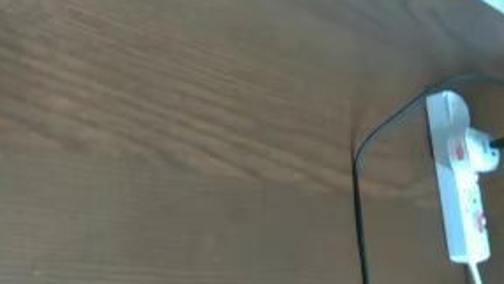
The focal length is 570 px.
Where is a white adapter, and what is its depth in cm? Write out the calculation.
Position in the image: (466, 156)
Edge pixels: (457, 94), (482, 260)
Span in pixels = √((482 − 457)² + (260 − 94)²) = 168 px
Actual span ≈ 20.1 cm
Depth = focal length × actual span ÷ span in pixels = 570 × 20.1 ÷ 168 = 68.2 cm
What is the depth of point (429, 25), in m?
0.781
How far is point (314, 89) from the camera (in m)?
0.586
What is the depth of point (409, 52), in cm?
73.1
